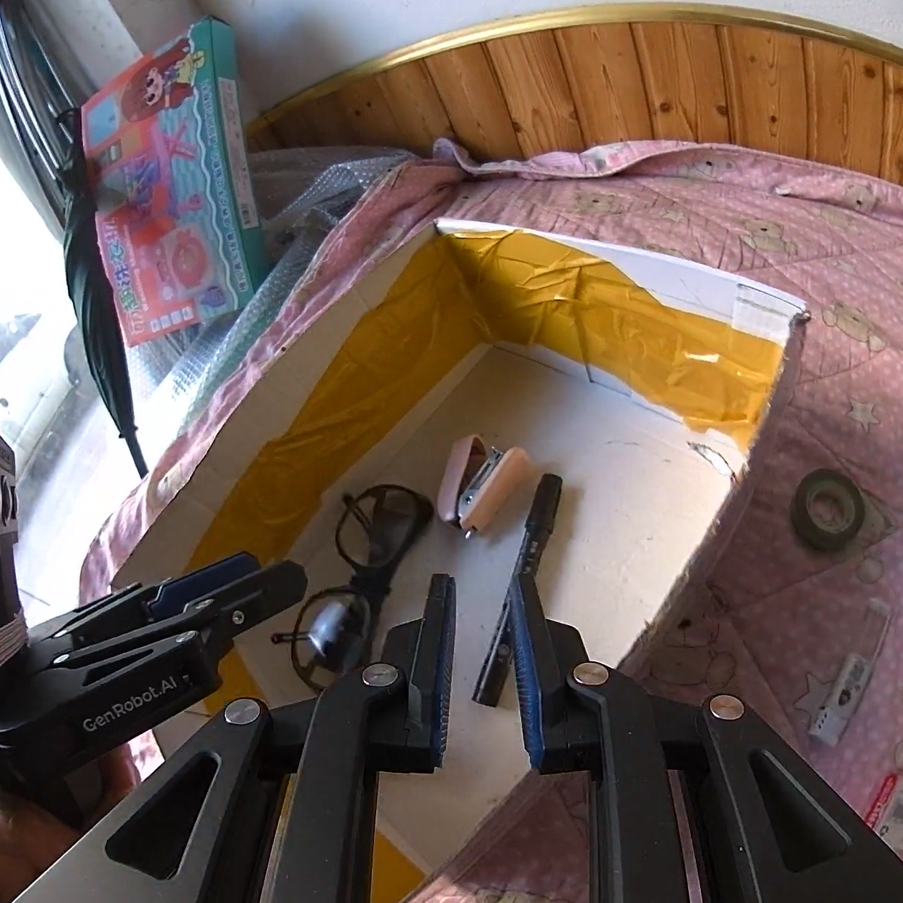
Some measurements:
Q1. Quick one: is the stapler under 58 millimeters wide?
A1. yes

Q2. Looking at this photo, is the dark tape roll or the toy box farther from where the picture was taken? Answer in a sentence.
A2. Comparing how far the dark tape roll and the toy box are from the camera, the farther is the toy box.

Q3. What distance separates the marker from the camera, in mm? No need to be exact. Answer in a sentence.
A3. The range from the camera to the marker is 249 millimeters.

